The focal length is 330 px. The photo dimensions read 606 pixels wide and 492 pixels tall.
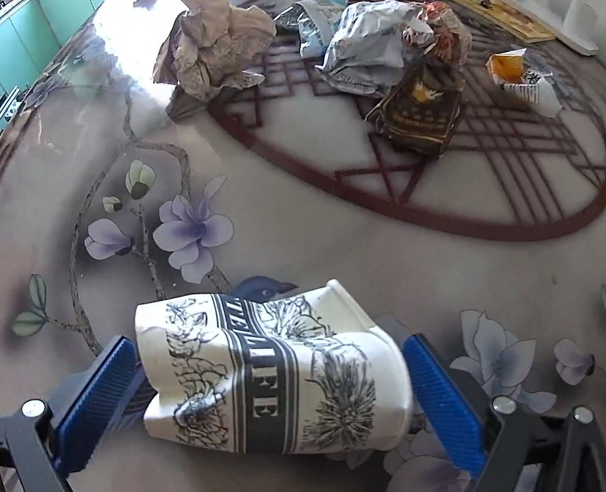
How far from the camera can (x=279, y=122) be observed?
0.197 m

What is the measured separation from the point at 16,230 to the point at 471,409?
26.5 cm

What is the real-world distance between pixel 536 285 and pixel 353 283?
0.341ft

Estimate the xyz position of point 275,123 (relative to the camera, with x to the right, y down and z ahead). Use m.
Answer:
(-0.016, -0.078, 0.197)

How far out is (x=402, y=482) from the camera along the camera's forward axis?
0.104m

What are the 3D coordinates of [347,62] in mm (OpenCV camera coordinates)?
(31, -117, 186)

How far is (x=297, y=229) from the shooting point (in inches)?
6.31

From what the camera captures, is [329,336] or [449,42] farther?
[449,42]

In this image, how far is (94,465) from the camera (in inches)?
4.03

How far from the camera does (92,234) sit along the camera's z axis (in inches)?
6.33

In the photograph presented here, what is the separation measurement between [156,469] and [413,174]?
0.198 meters

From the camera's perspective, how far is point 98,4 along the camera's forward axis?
1.603m

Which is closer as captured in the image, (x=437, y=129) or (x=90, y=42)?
(x=437, y=129)

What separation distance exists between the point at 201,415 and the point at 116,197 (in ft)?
0.483

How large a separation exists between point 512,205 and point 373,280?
0.340 feet

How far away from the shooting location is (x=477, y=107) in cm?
20.9

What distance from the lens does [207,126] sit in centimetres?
19.8

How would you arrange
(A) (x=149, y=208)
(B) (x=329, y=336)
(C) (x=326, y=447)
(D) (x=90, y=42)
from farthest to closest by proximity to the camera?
(D) (x=90, y=42)
(A) (x=149, y=208)
(B) (x=329, y=336)
(C) (x=326, y=447)

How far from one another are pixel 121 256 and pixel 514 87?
0.301 metres

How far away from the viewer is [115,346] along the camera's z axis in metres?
0.089

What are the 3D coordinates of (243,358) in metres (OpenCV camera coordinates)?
(-0.016, 0.031, 0.085)

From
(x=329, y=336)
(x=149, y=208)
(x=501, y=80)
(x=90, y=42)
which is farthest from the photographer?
(x=90, y=42)

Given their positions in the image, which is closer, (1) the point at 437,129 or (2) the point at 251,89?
(1) the point at 437,129
